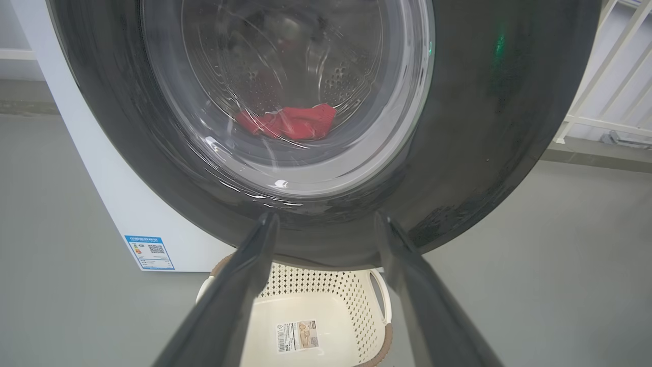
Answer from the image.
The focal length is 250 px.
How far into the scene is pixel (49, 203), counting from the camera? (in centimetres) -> approx. 67.4 centimetres
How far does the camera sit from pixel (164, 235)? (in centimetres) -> approx. 48.9 centimetres
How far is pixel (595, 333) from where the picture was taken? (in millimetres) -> approx. 603 millimetres
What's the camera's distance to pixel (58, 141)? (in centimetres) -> approx. 83.1 centimetres
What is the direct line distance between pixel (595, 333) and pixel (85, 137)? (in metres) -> approx. 1.173 metres
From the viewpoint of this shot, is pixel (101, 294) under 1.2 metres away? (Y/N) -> Y
